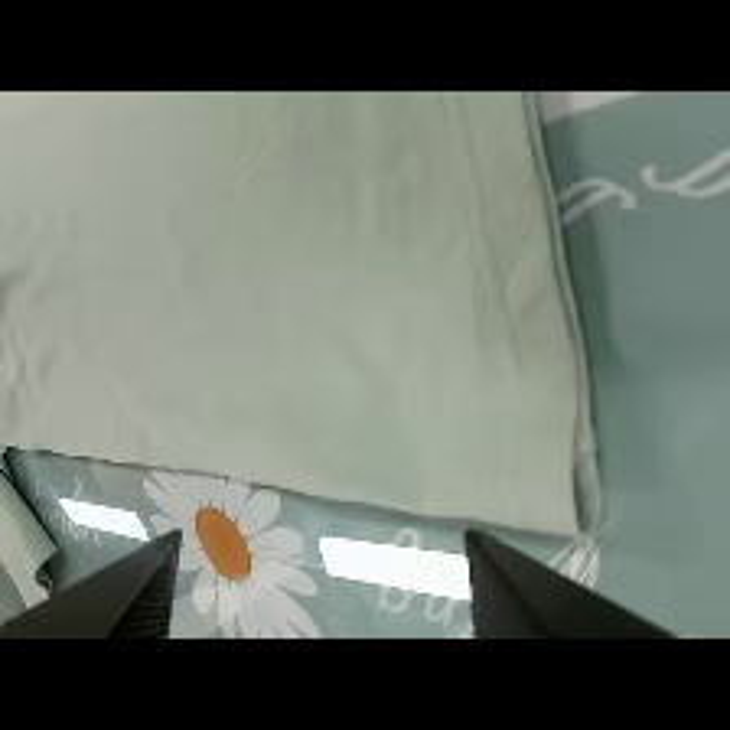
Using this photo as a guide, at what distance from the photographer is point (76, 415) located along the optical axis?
429 mm

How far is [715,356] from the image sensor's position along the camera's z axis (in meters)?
0.169

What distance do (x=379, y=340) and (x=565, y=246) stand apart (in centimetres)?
7.1

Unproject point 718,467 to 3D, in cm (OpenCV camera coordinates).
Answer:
(9.5, 1.5, 17.8)

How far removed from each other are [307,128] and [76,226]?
0.162 meters

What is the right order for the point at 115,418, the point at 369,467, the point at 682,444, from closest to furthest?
the point at 682,444 < the point at 369,467 < the point at 115,418

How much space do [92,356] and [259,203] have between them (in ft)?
0.553

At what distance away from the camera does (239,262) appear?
0.902 ft

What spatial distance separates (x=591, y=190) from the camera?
17.7 centimetres

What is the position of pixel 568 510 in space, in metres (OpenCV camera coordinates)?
(0.072, 0.030, 0.214)

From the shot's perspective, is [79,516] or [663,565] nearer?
[663,565]

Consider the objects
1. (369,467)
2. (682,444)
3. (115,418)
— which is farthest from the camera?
(115,418)

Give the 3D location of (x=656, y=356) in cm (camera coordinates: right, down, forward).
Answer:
(8.2, -1.2, 18.0)

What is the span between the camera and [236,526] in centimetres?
35.4

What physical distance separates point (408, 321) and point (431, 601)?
108mm

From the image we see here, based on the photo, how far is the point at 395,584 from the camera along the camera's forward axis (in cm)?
28.5

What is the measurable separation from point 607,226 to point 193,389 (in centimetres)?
20.0

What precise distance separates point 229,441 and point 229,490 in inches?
1.25

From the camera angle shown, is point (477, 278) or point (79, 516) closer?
point (477, 278)

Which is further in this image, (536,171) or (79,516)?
(79,516)

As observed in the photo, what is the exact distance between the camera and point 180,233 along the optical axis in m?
0.293

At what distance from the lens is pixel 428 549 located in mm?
264

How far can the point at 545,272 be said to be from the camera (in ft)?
0.625
